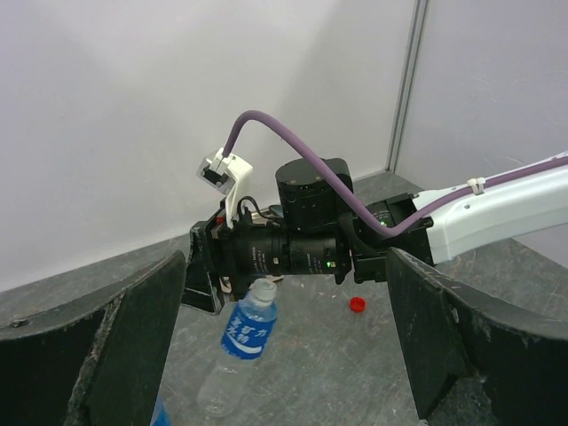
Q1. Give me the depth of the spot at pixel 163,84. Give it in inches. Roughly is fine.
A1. 27 in

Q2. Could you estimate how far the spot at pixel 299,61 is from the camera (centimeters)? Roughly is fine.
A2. 83 cm

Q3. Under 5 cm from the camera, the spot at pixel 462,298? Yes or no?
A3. No

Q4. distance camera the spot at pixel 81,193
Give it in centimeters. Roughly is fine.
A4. 71 cm

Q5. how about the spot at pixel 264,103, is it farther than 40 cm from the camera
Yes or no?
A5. Yes

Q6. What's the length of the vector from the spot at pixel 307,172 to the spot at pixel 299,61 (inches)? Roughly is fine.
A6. 24 in

